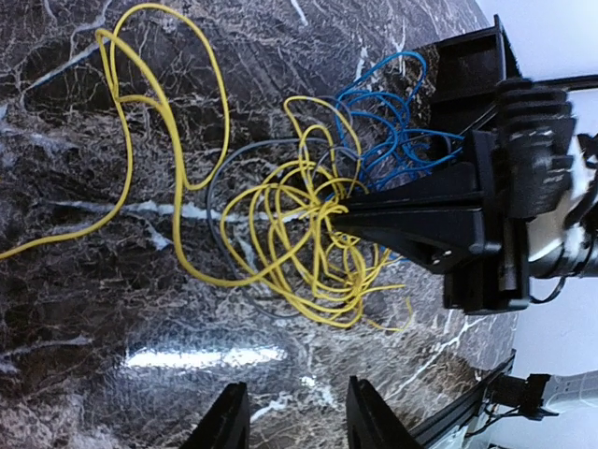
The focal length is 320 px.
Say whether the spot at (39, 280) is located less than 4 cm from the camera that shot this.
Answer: nope
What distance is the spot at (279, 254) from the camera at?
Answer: 17.0 cm
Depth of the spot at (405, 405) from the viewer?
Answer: 27.0 cm
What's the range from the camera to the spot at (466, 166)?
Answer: 14.9 cm
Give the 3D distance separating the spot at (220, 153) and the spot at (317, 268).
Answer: 8.5 cm
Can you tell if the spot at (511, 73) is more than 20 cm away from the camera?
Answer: yep
